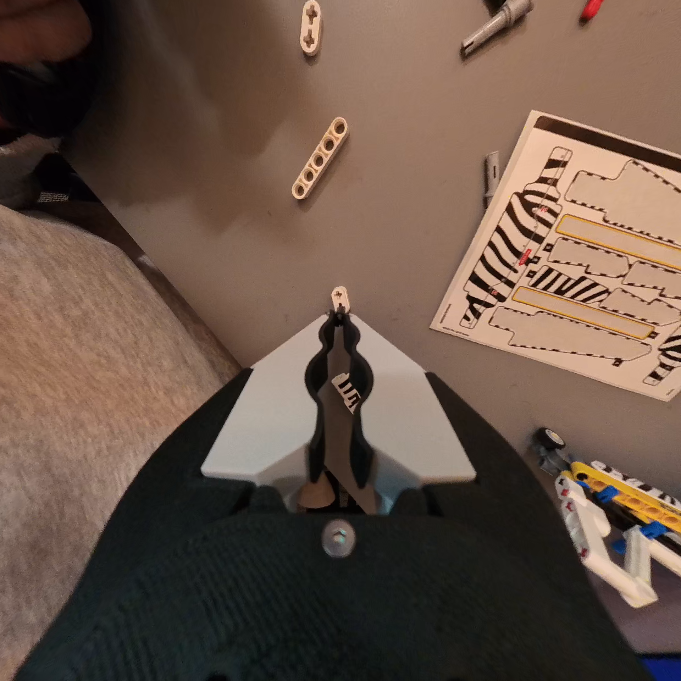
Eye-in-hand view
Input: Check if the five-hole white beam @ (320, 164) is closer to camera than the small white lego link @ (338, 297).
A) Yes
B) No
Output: A)
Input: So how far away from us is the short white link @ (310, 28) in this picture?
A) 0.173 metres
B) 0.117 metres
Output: B)
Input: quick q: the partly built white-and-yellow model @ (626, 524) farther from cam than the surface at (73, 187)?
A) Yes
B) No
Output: B)
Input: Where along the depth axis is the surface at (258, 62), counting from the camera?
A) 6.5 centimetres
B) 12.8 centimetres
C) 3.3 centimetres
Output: B)
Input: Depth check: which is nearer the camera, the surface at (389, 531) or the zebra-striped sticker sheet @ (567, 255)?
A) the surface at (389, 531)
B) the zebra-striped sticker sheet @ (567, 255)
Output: A)
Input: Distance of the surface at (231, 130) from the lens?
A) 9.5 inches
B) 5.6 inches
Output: B)
